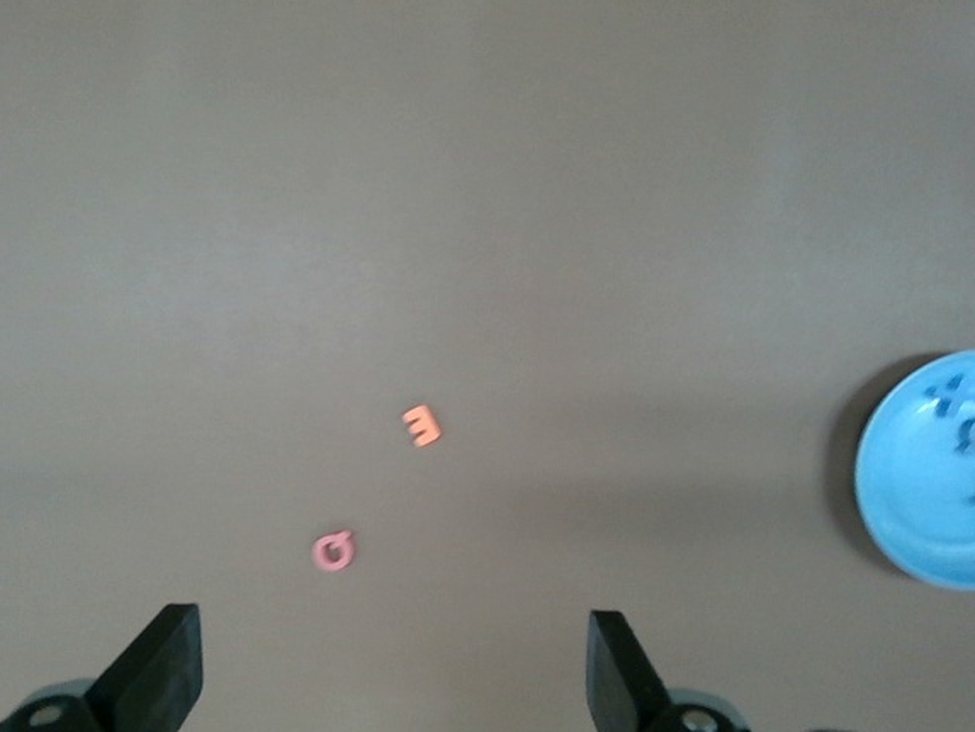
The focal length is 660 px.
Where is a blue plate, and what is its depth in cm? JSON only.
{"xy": [916, 452], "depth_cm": 55.6}
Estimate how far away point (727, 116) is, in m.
0.542
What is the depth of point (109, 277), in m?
0.573
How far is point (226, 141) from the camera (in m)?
0.559
